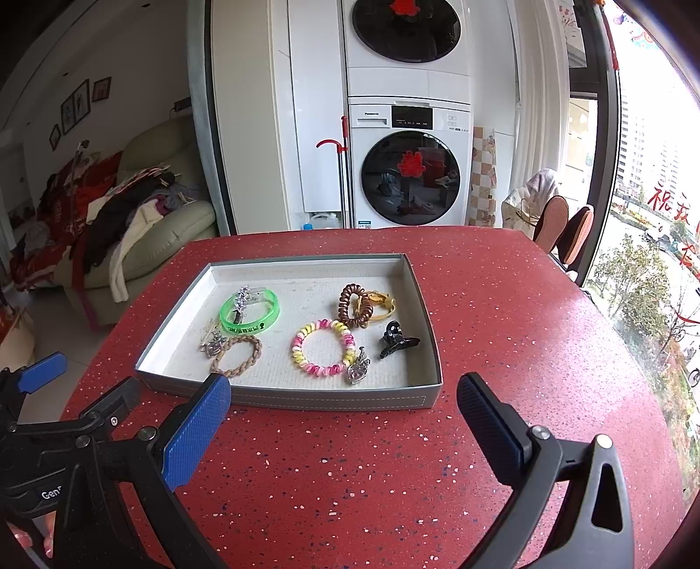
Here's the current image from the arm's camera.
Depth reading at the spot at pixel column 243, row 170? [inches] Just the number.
38.0

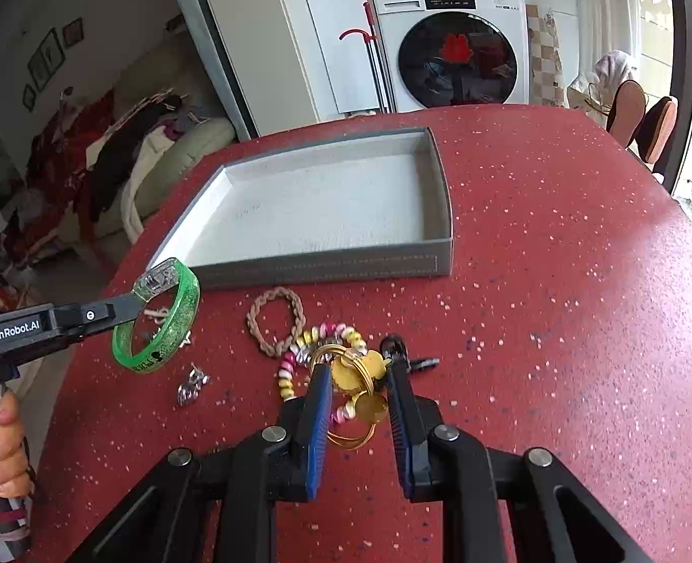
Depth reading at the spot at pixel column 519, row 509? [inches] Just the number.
1.9

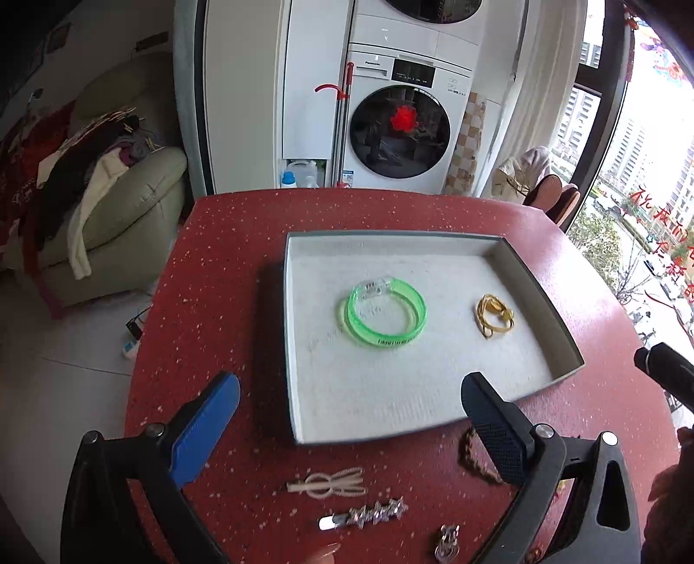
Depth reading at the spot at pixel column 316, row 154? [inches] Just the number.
46.1

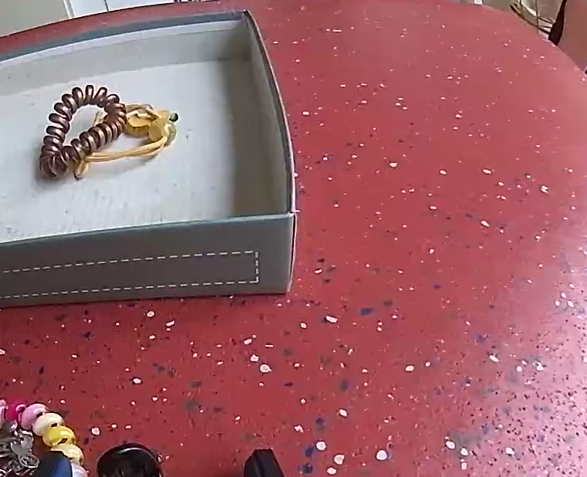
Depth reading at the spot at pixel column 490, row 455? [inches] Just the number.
5.0

